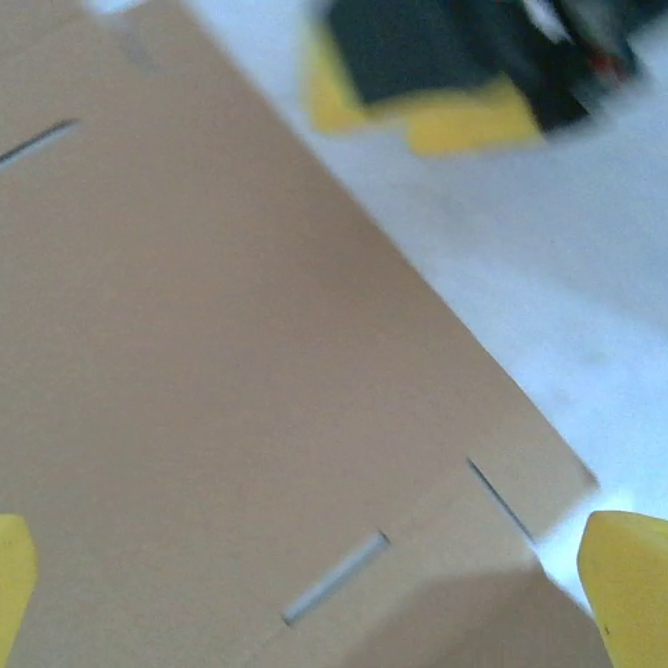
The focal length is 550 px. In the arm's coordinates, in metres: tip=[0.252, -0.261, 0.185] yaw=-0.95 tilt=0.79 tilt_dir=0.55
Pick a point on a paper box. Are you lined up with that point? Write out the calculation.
Paper box: at (142, 348)
Going straight down, the gripper lands at: (279, 530)
Gap right in the image ~ -0.068 m
Gap up in the image ~ 0.087 m
Image right, in the arm's axes = (cos(yaw), sin(yaw)) = (cos(-0.95), sin(-0.95)) = (0.582, -0.813)
Image up, in the arm's axes = (-sin(yaw), cos(yaw)) = (0.813, 0.582)
Move = gap right * image right + gap up * image up = -0.068 * (0.582, -0.813) + 0.087 * (0.813, 0.582) = (0.031, 0.106) m
New position = tip + move = (0.252, -0.261) + (0.031, 0.106) = (0.283, -0.155) m
Distance to move = sqrt(0.031**2 + 0.106**2) = 0.110 m
Lined up (within 0.02 m)? 0.110 >= 0.02, so no
